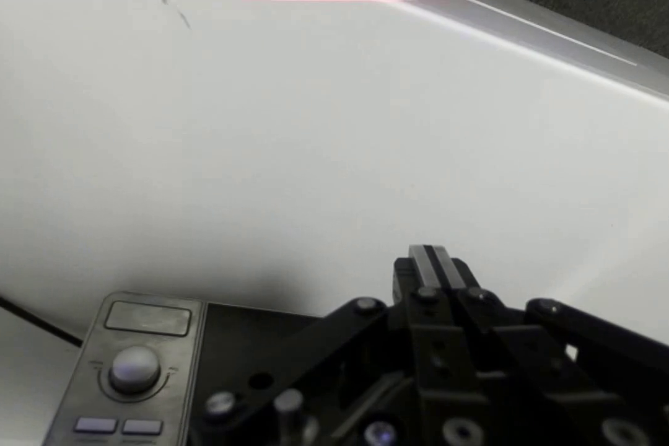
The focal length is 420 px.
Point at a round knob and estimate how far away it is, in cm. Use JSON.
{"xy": [134, 373], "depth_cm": 28.9}
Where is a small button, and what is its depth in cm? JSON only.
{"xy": [137, 426], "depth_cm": 27.5}
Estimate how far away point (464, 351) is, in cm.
9.4
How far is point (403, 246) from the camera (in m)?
0.371
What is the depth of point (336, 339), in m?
0.106
